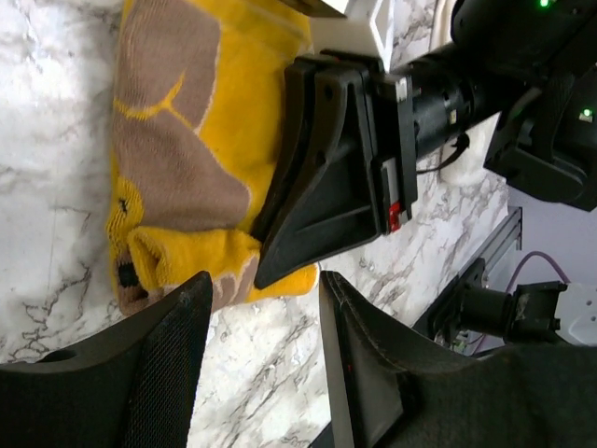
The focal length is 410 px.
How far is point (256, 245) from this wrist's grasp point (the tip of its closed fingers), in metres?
0.083

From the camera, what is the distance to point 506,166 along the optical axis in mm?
258

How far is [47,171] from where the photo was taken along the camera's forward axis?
16.9 centimetres

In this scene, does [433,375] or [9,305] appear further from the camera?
[9,305]

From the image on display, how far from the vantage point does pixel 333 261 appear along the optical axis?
1.116 ft

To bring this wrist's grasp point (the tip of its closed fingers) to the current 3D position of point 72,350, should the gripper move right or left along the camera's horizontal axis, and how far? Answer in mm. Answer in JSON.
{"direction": "left", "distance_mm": 31}

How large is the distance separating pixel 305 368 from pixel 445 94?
226 millimetres

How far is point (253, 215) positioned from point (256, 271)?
0.034m

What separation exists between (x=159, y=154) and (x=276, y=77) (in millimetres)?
95

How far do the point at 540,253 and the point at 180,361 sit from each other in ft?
2.766

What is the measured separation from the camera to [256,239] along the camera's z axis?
23.4 cm

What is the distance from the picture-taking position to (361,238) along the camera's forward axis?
24.5 centimetres

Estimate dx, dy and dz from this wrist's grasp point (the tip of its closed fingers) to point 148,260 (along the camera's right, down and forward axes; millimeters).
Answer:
(-57, -3, 35)

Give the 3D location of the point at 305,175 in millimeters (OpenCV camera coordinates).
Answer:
(3, -26, 219)

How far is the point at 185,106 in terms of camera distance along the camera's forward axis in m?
0.199

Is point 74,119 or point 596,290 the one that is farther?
point 596,290

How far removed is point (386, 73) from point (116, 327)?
17.0cm

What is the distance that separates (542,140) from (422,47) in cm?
22.8

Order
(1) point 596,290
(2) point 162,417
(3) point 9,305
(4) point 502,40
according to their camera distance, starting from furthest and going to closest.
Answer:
(1) point 596,290
(4) point 502,40
(3) point 9,305
(2) point 162,417

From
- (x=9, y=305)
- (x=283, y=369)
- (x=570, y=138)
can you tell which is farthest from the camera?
(x=283, y=369)

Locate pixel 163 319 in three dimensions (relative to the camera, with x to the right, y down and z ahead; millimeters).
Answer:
(-32, 23, 94)

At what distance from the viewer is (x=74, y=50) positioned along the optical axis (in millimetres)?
172

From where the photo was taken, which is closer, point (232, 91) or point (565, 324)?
point (232, 91)

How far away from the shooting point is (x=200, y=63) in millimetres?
202

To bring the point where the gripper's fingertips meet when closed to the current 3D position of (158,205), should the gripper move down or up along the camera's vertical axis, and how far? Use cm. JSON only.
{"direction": "up", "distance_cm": 2.9}

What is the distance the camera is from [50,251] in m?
0.173

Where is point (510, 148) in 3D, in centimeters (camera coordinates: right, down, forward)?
(12.8, -4.5, 24.9)
